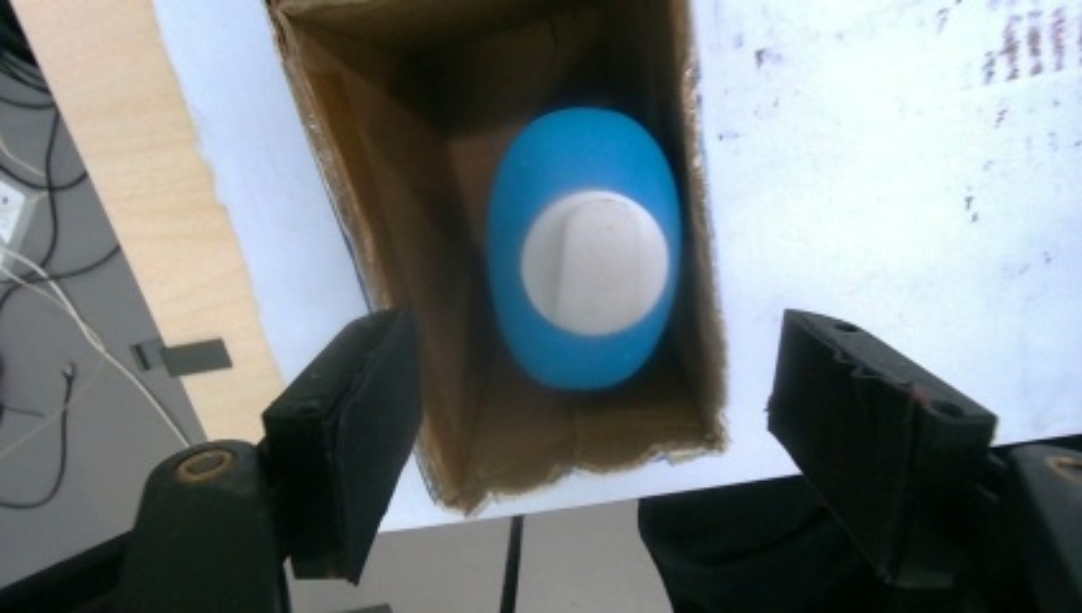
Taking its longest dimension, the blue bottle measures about 7.5 cm.
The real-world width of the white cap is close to 3.3 cm.
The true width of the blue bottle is 4.8 cm.
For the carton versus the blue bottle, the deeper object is the carton.
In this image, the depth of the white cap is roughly 12.4 cm.
